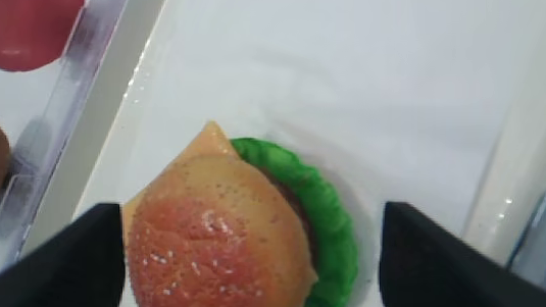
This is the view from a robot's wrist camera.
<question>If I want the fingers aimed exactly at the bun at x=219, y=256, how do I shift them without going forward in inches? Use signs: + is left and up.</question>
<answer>[0, -2]</answer>
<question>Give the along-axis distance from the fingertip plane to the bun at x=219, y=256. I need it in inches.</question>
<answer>2</answer>
